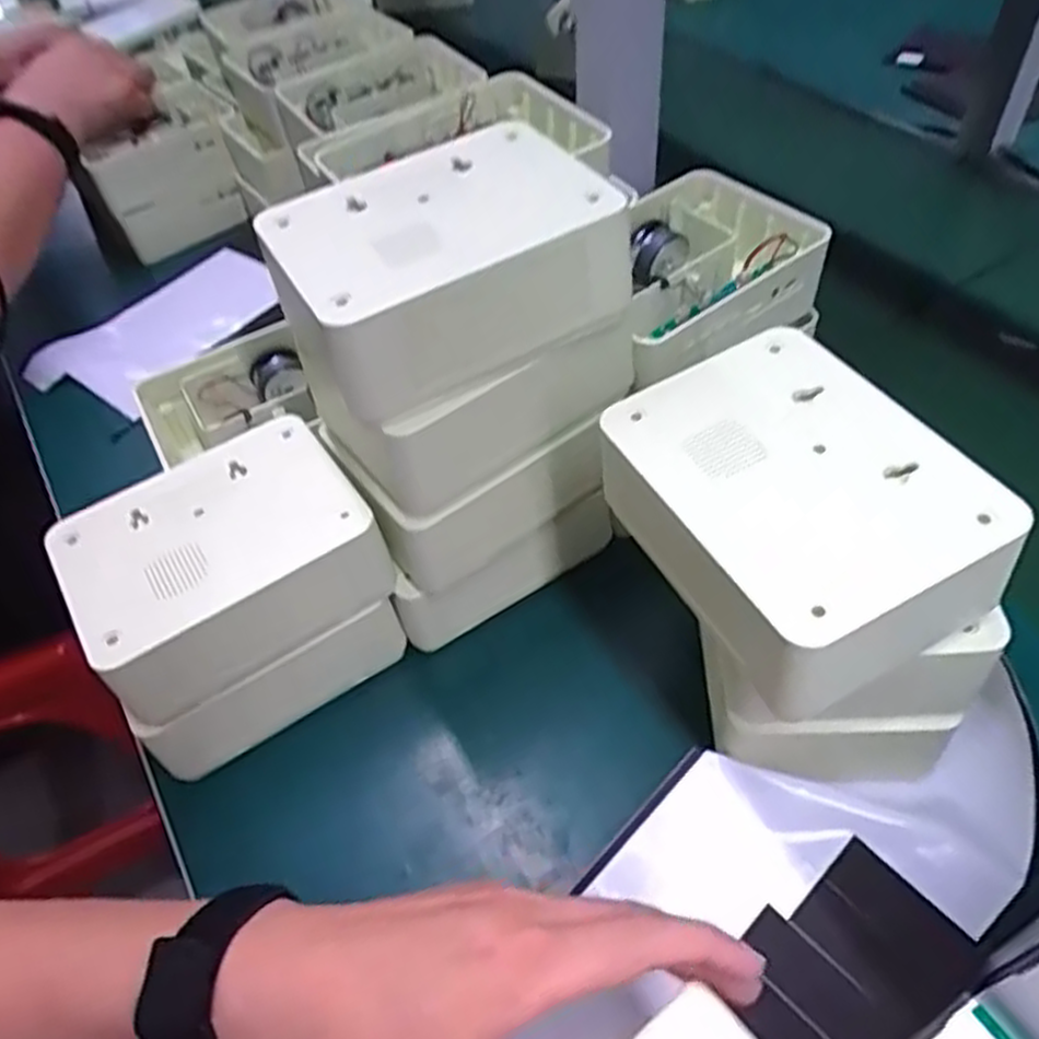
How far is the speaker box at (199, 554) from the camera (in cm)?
41.5
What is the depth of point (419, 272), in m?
0.33
